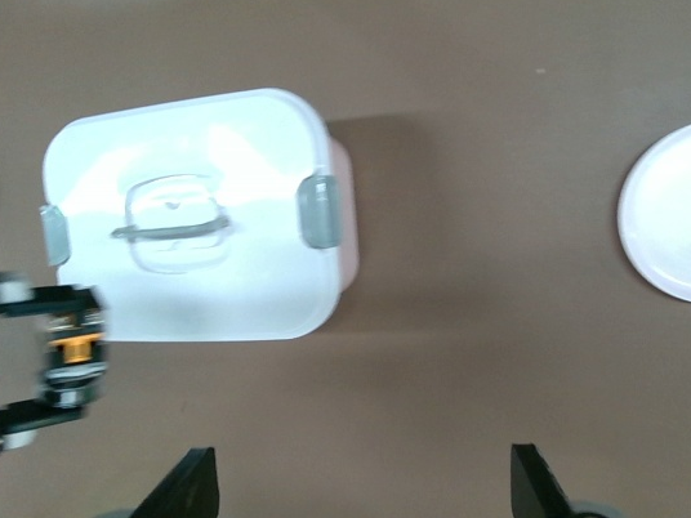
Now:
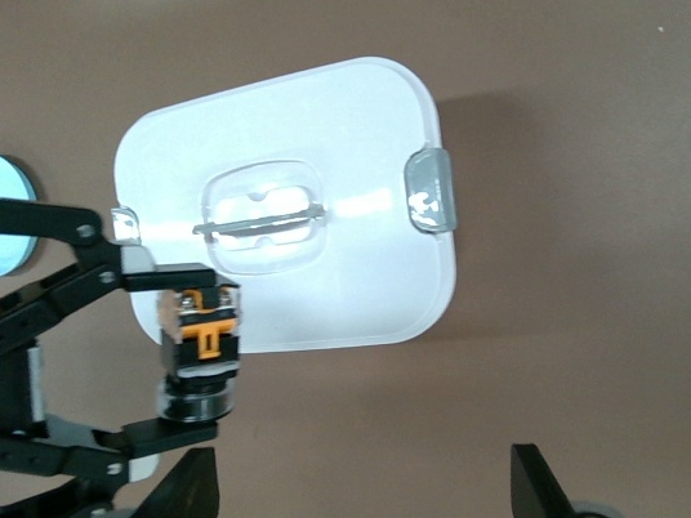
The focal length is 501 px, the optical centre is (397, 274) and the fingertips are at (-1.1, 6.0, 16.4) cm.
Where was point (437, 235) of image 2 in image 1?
[324, 249]
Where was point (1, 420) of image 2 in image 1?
out of view
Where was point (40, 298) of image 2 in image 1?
out of view
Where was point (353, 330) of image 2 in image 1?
[252, 327]
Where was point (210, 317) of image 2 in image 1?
[80, 331]
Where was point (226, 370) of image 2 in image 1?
[91, 371]
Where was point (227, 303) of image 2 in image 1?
[99, 318]
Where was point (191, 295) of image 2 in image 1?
[67, 314]
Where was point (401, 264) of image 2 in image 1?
[292, 273]
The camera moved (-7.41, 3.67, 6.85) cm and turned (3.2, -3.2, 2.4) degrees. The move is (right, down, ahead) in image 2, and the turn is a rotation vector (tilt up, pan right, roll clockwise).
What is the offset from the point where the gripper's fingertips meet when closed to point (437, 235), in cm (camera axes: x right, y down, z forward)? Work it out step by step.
In image 1: (324, 249)
Lens distortion: small
Without the rotation = (324, 249) rotated by (-3.2, 3.2, -2.4) degrees = (352, 280)
Disparity in x = 352 - 437 = -85 px
Pixels from centre = 352 - 397 = -45 px
Depth = (focal length * move right - pixels from centre * move ahead) / disparity = (501 * (-7.41) - (-45) * 6.85) / (-85) = (-3712.41 - (-308.25)) / (-85) = -3404.16 / (-85) = 40.0 cm
Right of the camera = (x - centre x) * depth / focal length = (437 - 397) * 40.0 / 501 = 3.2 cm
Down from the camera = (y - centre y) * depth / focal length = (235 - 274) * 40.0 / 501 = -3.1 cm
Offset = (right, down, depth) - fingertips = (3.2, -3.1, 40.0) - (-1.1, 6.0, 16.4) = (4.3, -9.1, 23.6) cm
Between the fingers? no
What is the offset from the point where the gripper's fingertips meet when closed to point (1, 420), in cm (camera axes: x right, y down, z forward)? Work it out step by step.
In image 1: out of view, so can't triangulate
Depth by eye ≈ 23.7 cm
Right of the camera ≈ -19.0 cm
Down from the camera ≈ 7.0 cm
Offset = (right, down, depth) - fingertips = (-19.0, 7.0, 23.7) - (-1.1, 6.0, 16.4) = (-17.9, 1.0, 7.3) cm
Between the fingers? no
